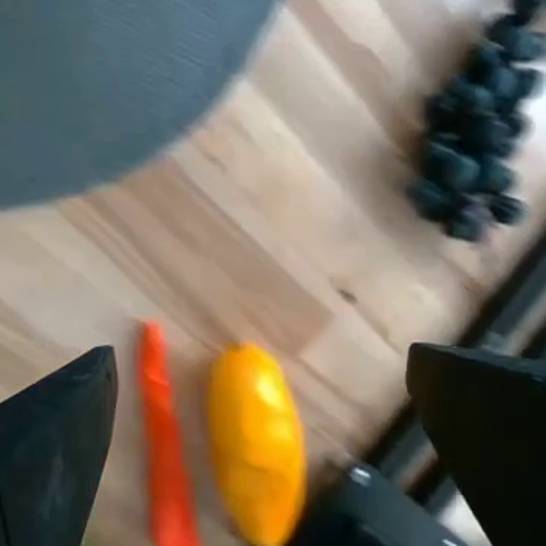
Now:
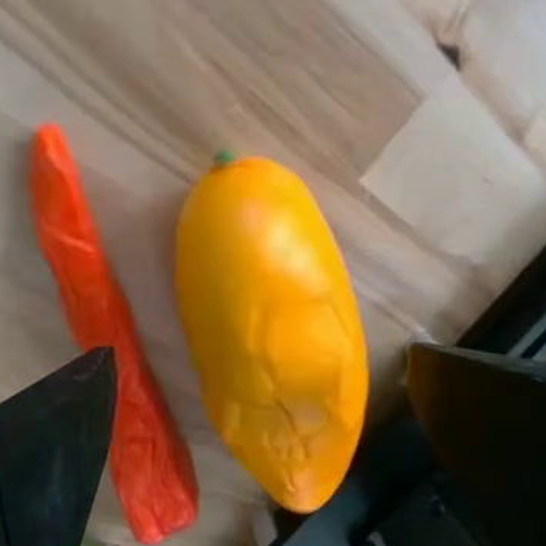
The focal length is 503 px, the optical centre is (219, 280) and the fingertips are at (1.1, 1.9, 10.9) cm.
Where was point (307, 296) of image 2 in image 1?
[277, 414]
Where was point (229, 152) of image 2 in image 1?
[239, 342]
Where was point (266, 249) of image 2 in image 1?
[256, 390]
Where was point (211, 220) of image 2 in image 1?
[230, 373]
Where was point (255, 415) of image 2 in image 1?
[250, 479]
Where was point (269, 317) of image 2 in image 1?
[258, 422]
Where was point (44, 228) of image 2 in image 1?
[143, 371]
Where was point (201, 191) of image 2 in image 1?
[226, 359]
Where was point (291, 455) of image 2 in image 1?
[266, 503]
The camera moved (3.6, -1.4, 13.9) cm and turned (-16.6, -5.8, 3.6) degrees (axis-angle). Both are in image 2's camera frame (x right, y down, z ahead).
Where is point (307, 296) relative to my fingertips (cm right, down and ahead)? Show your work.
In image 1: (277, 414)
Lens distortion: small
Corrected for the turn = (277, 414) rotated by (16.6, 5.8, -3.6) degrees = (331, 261)
Disparity in y = 261 - 296 = -35 px
Pixels from centre = 261 - 280 = -19 px
Depth = (focal length · move down - pixels from centre · move ahead) / disparity = (503 · (-1.4) - (-19) · 13.9) / (-35) = (-704.2 - (-264.1)) / (-35) = -440.1 / (-35) = 12.6 cm
Right of the camera = (x - centre x) · depth / focal length = (307 - 219) · 12.6 / 503 = 2.2 cm
Down from the camera = (y - centre y) · depth / focal length = (296 - 280) · 12.6 / 503 = 0.4 cm
From the fingertips = (right, down, depth) - fingertips = (2.2, 0.4, 12.6) - (1.1, 1.9, 10.9) = (1.1, -1.5, 1.7) cm
Would the fingertips close on that exact spot? no
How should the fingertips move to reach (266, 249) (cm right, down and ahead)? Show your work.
In image 1: (256, 390)
Lens distortion: small
Corrected for the turn = (256, 390) rotated by (16.6, 5.8, -3.6) degrees = (309, 239)
Disparity in x = 309 - 266 = 43 px
Pixels from centre = 309 - 219 = 90 px
Depth = (focal length · move right - pixels from centre · move ahead) / disparity = (503 · 3.6 - 90 · 13.9) / 43 = (1810.8 - 1251) / 43 = 559.8 / 43 = 13.0 cm
Right of the camera = (x - centre x) · depth / focal length = (266 - 219) · 13.0 / 503 = 1.2 cm
Down from the camera = (y - centre y) · depth / focal length = (249 - 280) · 13.0 / 503 = -0.8 cm
From the fingertips = (right, down, depth) - fingertips = (1.2, -0.8, 13.0) - (1.1, 1.9, 10.9) = (0.1, -2.7, 2.1) cm
Would the fingertips close on that exact spot? no
